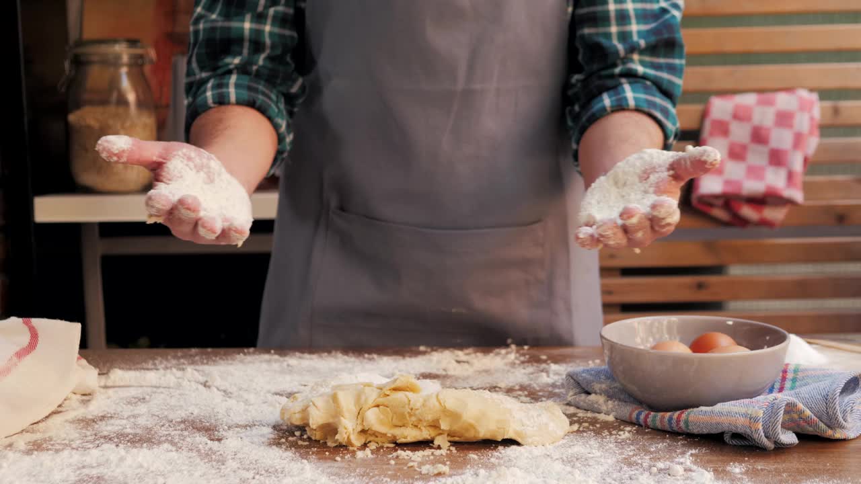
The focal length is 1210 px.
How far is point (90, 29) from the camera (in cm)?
198.9
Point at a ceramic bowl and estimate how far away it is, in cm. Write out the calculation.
Pixel: (692, 368)
Edge pixels: (606, 359), (781, 361)
Apparent size = sqrt((781 - 606)^2 + (361 - 359)^2) = 175 px
Physical size: about 14.8 cm
Distance from the camera = focal length * physical size / apparent size = 1210 * 14.8 / 175 = 102.3 cm
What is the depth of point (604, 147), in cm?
122.5
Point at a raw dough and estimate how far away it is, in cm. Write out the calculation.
Pixel: (420, 414)
Edge pixels: (280, 409), (568, 419)
Apparent size = sqrt((568 - 280)^2 + (419 - 409)^2) = 288 px
Physical size: about 23.7 cm
Distance from the camera = focal length * physical size / apparent size = 1210 * 23.7 / 288 = 99.6 cm
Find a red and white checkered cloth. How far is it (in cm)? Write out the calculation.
Pixel: (757, 154)
Edge pixels: (726, 221), (788, 91)
Apparent size = sqrt((788 - 726)^2 + (221 - 91)^2) = 144 px
Physical size: about 25.3 cm
Distance from the camera = focal length * physical size / apparent size = 1210 * 25.3 / 144 = 212.6 cm
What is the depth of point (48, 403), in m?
1.051
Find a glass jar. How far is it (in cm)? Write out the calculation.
Pixel: (107, 109)
Edge pixels: (107, 190), (111, 39)
Apparent size = sqrt((111 - 107)^2 + (190 - 39)^2) = 151 px
Physical size: about 22.6 cm
Distance from the camera = focal length * physical size / apparent size = 1210 * 22.6 / 151 = 181.1 cm
